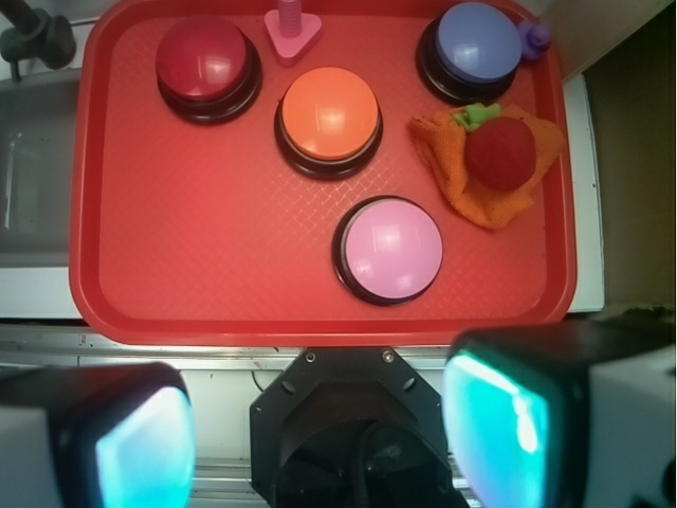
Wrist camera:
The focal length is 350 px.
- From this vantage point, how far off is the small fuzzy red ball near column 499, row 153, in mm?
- 233 mm
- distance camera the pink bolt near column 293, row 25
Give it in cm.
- 27.7 cm
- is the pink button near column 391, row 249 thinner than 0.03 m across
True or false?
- false
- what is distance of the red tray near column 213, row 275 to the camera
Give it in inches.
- 11.3 in
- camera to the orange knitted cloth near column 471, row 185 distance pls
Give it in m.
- 0.269 m
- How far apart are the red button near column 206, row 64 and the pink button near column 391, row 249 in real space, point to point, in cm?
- 19.7 cm
